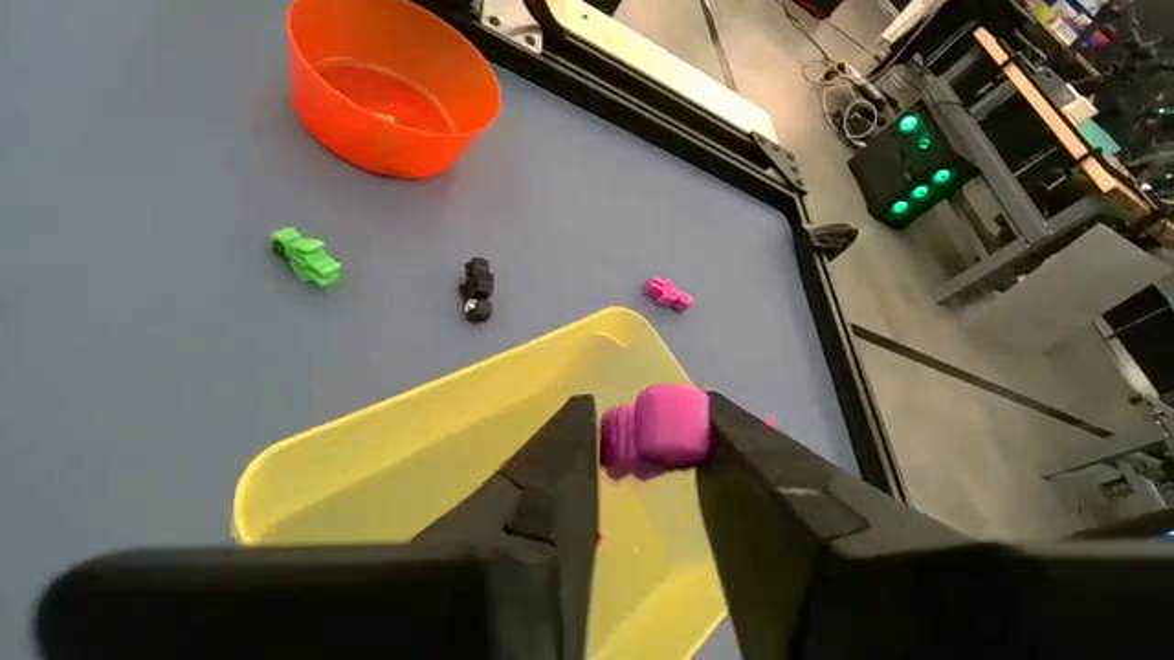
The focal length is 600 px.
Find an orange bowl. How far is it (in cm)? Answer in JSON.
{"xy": [393, 81], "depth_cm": 37.6}
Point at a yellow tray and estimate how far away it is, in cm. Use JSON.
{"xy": [353, 484], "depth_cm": 23.5}
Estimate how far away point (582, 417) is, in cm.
9.2
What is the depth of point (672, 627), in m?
0.229
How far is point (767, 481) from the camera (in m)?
0.072
